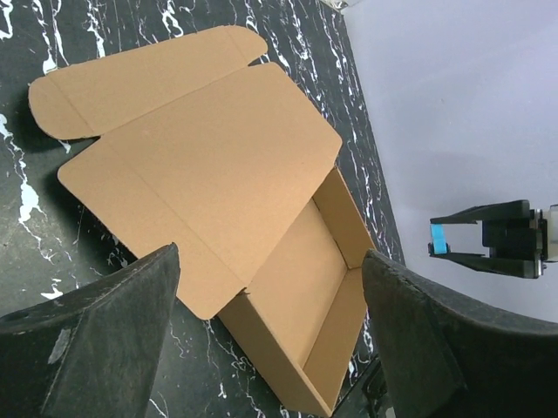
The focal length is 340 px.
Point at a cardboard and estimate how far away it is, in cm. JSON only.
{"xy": [212, 158], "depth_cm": 34.7}
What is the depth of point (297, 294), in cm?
46.3
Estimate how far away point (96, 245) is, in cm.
27.3
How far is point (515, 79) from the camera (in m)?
0.673
